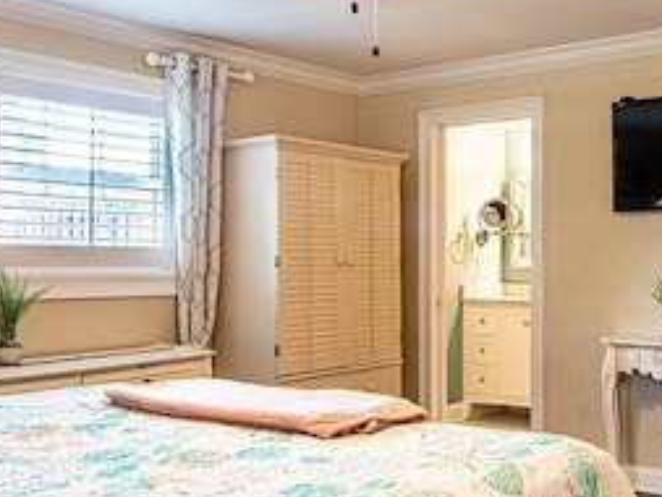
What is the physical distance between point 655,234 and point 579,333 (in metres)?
0.66

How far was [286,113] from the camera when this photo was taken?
15.7 ft

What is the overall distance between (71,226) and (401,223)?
68.8 inches

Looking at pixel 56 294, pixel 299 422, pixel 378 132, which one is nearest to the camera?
pixel 299 422

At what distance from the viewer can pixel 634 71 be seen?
3908 mm

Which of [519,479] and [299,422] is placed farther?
[299,422]

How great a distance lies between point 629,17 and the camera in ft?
11.6

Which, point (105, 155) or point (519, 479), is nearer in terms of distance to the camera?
point (519, 479)

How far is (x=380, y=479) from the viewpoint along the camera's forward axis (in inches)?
58.6

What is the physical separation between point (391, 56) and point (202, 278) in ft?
5.02

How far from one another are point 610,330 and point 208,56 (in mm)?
2449

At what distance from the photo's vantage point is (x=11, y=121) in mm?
3884

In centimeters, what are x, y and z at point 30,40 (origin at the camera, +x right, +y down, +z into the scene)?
(-123, -89, 392)

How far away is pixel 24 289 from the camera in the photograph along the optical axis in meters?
3.84

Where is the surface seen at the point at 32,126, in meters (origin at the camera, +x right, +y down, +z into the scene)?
(-1.22, -0.52, 3.94)

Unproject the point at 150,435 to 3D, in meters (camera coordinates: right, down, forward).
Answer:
(-0.39, 0.42, 2.04)

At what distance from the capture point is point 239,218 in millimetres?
4338

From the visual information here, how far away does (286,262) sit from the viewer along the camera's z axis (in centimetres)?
417

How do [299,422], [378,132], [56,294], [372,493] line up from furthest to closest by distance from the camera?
[378,132] → [56,294] → [299,422] → [372,493]

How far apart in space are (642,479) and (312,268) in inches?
77.1

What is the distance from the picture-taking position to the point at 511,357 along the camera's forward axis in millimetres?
5632

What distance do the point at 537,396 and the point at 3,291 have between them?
2.49 meters

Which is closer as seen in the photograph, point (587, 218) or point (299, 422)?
point (299, 422)
